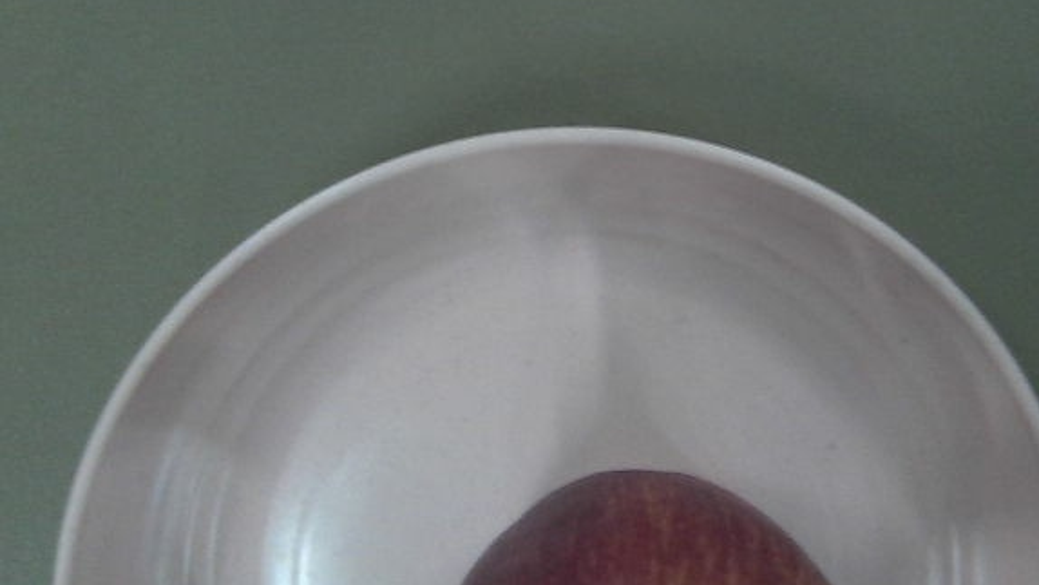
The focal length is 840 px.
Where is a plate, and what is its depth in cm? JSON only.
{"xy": [489, 321], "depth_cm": 18.2}
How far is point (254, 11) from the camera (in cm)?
18.3
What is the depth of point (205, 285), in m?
0.16
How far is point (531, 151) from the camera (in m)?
0.16
